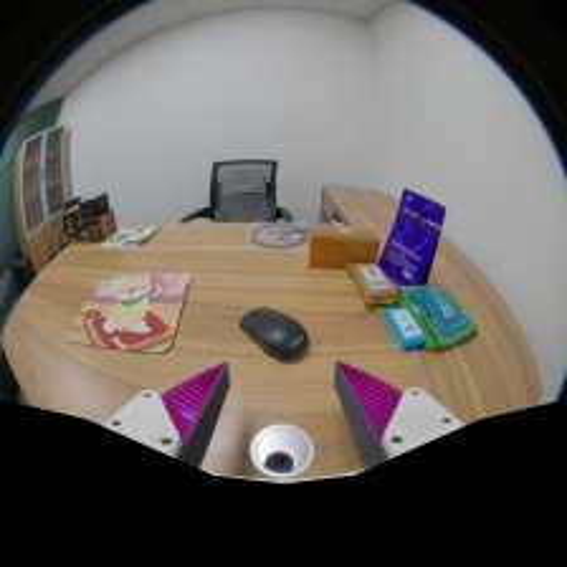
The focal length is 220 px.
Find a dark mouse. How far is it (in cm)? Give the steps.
Location: (277, 332)
Edge pixels: (260, 346), (289, 318)
Size in the image = √((289 − 260)² + (346 − 318)²) = 40 px
Real size ≈ 5.6 cm
Depth = focal length × real size / size in the image = 220 × 5.6 / 40 = 30.8 cm
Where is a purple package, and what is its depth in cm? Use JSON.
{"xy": [408, 254], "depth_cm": 40.9}
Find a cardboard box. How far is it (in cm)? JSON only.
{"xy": [330, 246], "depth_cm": 45.0}
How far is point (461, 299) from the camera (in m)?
0.400
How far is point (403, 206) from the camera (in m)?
0.408
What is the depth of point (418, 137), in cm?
81.5
